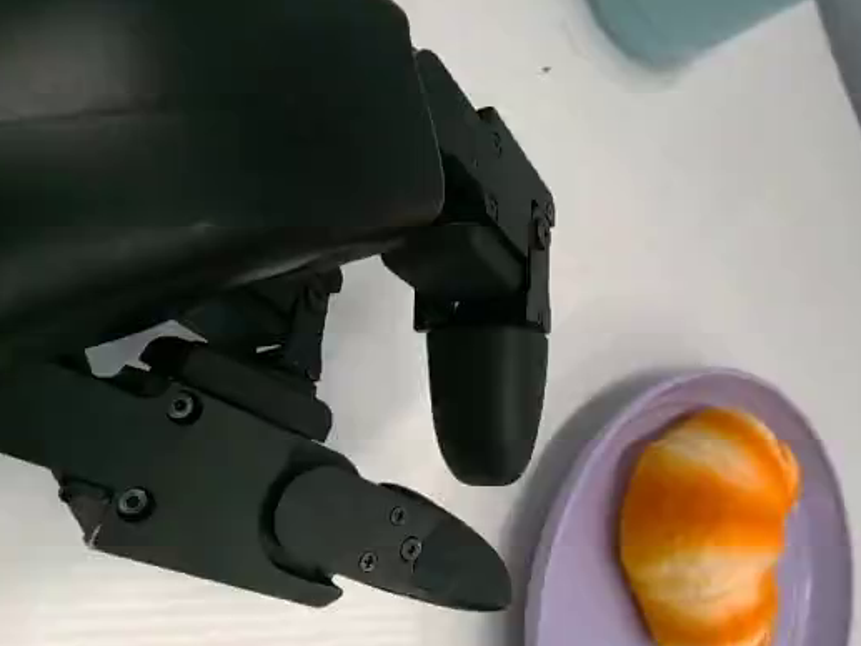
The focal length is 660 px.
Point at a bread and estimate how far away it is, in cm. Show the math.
Location: (713, 490)
Opposite edges: (620, 523), (781, 552)
Span in the image = √((781 − 620)² + (552 − 523)²) = 164 px
True span ≈ 6.0 cm
Distance from the camera = focal length × true span ÷ span in the image = 660 × 6.0 ÷ 164 = 24.1 cm
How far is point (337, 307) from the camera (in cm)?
20.9
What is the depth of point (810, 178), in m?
0.362
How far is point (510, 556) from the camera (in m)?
0.244
